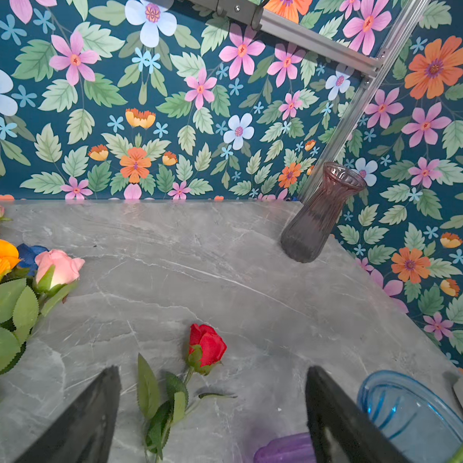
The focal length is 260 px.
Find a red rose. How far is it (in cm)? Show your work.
Pixel: (205, 338)
Endpoints: (189, 348), (225, 351)
Span in pixels = √((225 - 189)² + (351 - 348)²) = 36 px
Real span ≈ 5.5 cm
Depth = focal length · real span / span in pixels = 260 · 5.5 / 36 = 39.7 cm
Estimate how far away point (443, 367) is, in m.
0.537
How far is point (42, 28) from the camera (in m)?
0.397
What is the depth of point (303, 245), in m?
0.621
